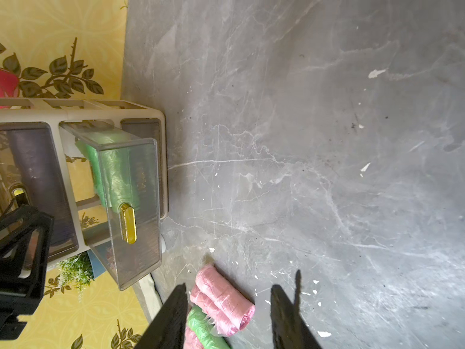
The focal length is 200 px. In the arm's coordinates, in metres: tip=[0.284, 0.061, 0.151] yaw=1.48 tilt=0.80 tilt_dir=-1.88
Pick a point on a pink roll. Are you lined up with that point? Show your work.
Pink roll: at (230, 301)
Where the gripper would land if lowered straight down: (333, 203)
Offset right in the picture ≈ -0.110 m
Offset up in the picture ≈ -0.179 m
Picture right, in the arm's axes = (cos(yaw), sin(yaw)) = (cos(1.48), sin(1.48)) = (0.091, 0.996)
Picture up, in the arm's axes = (-sin(yaw), cos(yaw)) = (-0.996, 0.091)
Move = offset right × picture right + offset up × picture up = -0.110 × (0.091, 0.996) + (-0.179) × (-0.996, 0.091) = (0.168, -0.126) m
Target = tip + move = (0.284, 0.061) + (0.168, -0.126) = (0.452, -0.065) m
Distance to move = √(0.168² + (-0.126)²) = 0.210 m
Lined up (within 0.02 m)? 0.210 ≥ 0.02, so no
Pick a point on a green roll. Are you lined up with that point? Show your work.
Green roll: at (216, 346)
Where the gripper would land if lowered straight down: (333, 203)
Offset right in the picture ≈ -0.148 m
Offset up in the picture ≈ -0.311 m
Picture right, in the arm's axes = (cos(yaw), sin(yaw)) = (cos(1.48), sin(1.48)) = (0.091, 0.996)
Picture up, in the arm's axes = (-sin(yaw), cos(yaw)) = (-0.996, 0.091)
Move = offset right × picture right + offset up × picture up = -0.148 × (0.091, 0.996) + (-0.311) × (-0.996, 0.091) = (0.296, -0.176) m
Target = tip + move = (0.284, 0.061) + (0.296, -0.176) = (0.580, -0.115) m
Distance to move = √(0.296² + (-0.176)²) = 0.344 m
Lined up (within 0.02 m)? 0.344 ≥ 0.02, so no
